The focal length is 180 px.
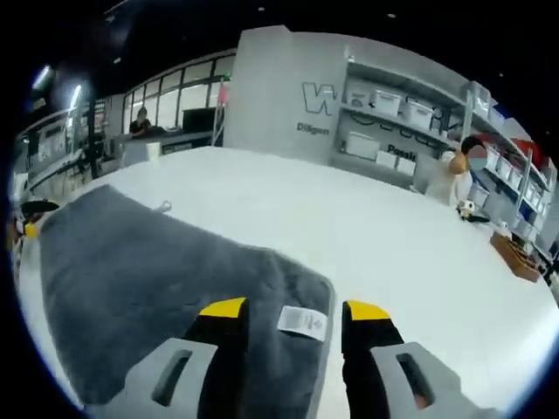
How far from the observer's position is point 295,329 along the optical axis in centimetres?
15.6

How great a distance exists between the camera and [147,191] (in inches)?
15.16

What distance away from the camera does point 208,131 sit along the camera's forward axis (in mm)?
2466

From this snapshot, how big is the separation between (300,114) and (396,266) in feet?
8.47

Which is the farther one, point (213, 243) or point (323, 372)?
point (213, 243)

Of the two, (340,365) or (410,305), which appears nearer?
(340,365)

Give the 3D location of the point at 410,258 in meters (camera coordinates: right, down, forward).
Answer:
(0.233, 0.080, 0.293)

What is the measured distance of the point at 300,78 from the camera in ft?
6.87

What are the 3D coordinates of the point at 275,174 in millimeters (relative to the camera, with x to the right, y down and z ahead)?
(-45, -150, 633)

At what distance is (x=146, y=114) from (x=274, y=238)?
360.5 centimetres

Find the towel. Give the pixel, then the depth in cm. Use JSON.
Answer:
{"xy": [157, 271], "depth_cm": 18.5}

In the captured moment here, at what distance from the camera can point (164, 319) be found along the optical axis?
0.441 feet

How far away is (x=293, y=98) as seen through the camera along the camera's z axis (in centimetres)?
226.3

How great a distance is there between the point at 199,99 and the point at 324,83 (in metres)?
2.81

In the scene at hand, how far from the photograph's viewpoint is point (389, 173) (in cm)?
195.7

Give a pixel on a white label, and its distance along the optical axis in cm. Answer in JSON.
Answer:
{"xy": [301, 321], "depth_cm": 16.5}

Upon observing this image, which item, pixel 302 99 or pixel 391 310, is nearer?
pixel 391 310

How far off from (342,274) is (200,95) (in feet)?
14.64

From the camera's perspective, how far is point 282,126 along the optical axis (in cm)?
248.4
